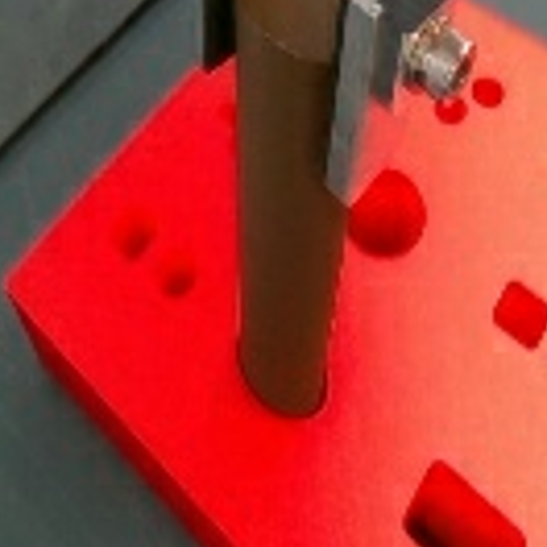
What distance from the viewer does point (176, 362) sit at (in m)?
0.250

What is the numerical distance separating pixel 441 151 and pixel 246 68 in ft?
0.540

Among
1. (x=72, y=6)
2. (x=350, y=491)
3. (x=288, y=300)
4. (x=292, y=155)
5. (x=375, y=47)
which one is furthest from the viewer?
(x=72, y=6)

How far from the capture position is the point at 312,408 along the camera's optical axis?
0.779 feet

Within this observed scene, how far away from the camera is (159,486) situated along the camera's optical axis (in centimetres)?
26.3

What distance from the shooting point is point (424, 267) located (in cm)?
26.4

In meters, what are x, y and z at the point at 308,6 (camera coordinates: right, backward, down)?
(0.008, -0.139, -0.044)

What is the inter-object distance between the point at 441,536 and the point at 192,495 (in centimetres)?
10.2

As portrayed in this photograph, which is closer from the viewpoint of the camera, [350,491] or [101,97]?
[350,491]

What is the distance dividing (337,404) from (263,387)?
2.9 cm

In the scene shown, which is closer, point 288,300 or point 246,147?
point 246,147

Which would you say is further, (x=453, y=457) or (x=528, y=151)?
(x=528, y=151)

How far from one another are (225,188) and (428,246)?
88 millimetres

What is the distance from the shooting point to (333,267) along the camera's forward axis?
0.617ft

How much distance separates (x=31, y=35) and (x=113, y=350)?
18.5cm

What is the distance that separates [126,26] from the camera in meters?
0.403

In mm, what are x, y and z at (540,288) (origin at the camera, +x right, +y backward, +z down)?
(105, -259, 4)

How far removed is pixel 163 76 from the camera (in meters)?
0.383

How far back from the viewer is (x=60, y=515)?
0.277 m

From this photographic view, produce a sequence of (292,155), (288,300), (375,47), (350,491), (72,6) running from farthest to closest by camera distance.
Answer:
(72,6) > (350,491) > (288,300) > (292,155) > (375,47)

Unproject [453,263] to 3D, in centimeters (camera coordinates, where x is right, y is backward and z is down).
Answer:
(7.2, -26.5, -0.3)

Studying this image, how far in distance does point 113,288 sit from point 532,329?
0.557 ft

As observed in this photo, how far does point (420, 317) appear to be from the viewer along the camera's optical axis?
255mm
